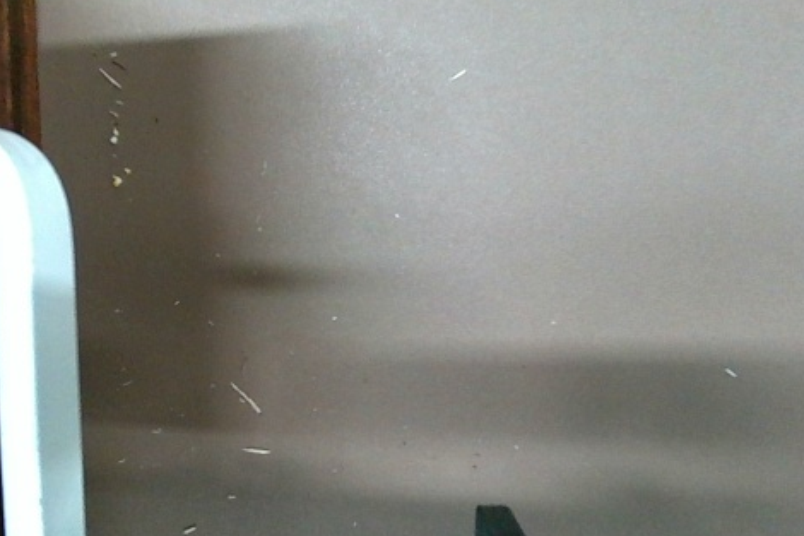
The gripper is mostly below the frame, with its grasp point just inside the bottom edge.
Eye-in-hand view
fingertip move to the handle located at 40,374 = 3.7 centimetres left, 5.1 centimetres up, 5.1 centimetres back
